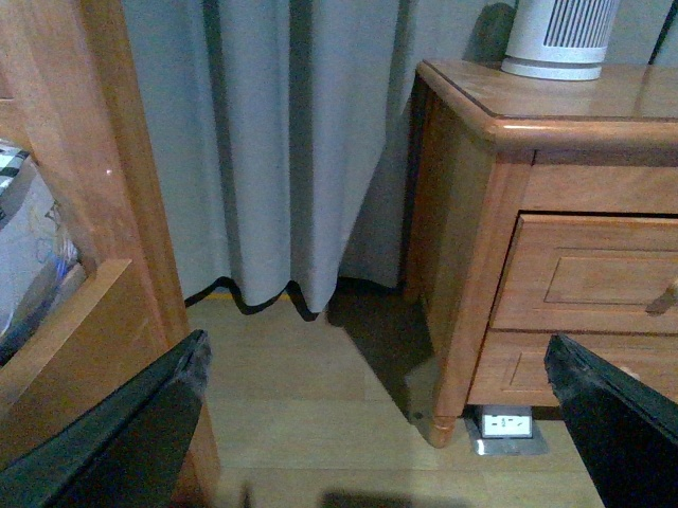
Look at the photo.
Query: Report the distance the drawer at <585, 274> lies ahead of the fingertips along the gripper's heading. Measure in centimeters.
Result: Roughly 29.6 cm ahead of the tips.
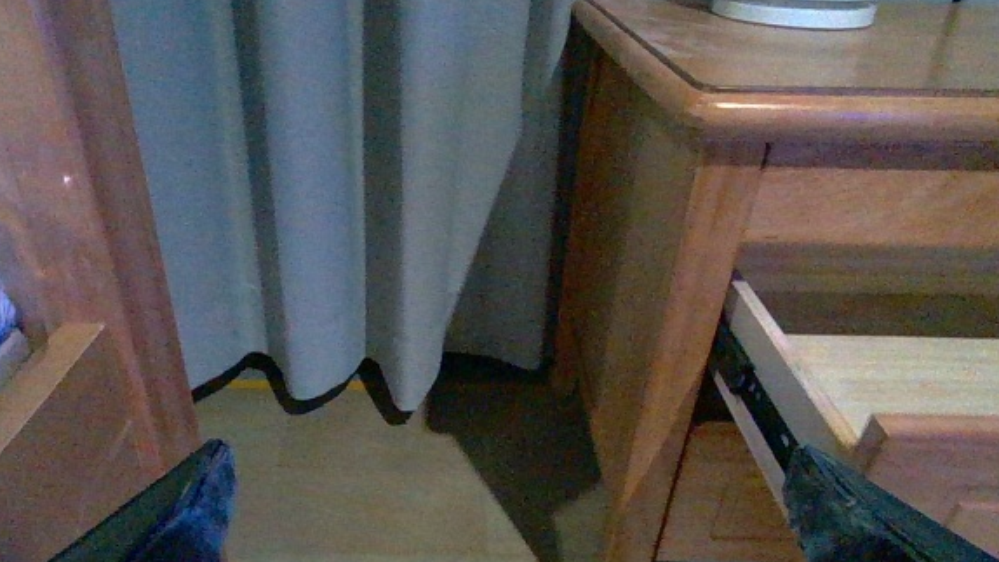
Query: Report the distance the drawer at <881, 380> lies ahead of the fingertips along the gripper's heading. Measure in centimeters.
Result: Roughly 25.9 cm ahead of the tips.
